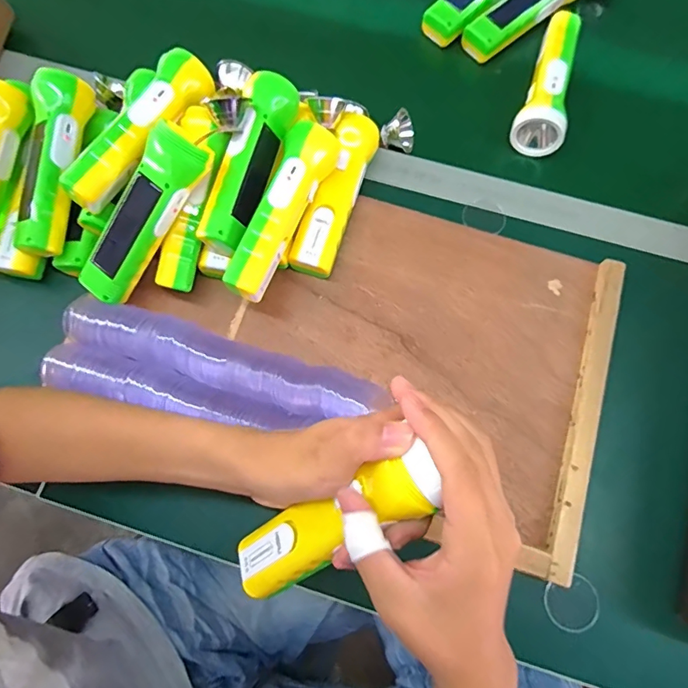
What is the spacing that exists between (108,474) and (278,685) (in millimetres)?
307

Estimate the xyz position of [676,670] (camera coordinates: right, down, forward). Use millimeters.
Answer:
(267, 262, 378)

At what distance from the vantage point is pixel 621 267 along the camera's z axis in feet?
1.489

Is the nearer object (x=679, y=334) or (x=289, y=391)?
(x=289, y=391)

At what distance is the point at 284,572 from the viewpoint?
30.4 cm

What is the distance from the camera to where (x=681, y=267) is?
475mm

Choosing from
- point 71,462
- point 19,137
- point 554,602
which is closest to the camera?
point 71,462

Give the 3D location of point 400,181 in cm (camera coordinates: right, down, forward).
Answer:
(6.1, -17.5, 50.6)

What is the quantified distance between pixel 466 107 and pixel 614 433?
41.1 centimetres

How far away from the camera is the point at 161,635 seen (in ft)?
1.477

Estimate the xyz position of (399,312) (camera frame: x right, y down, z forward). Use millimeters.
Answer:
(54, -30, 456)

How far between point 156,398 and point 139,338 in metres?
0.056

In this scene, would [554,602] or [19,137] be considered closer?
[554,602]

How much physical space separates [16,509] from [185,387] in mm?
1014

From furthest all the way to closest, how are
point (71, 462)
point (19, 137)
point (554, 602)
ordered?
point (19, 137)
point (554, 602)
point (71, 462)

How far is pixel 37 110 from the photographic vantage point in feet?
1.377

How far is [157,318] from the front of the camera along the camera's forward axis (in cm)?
42.0

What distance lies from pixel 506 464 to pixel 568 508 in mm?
58

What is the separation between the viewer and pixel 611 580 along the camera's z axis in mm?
399

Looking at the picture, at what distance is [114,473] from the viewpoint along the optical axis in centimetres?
35.1

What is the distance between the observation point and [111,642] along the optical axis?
0.425 m

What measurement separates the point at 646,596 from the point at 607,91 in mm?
566

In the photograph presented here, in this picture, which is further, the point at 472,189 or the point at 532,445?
the point at 472,189
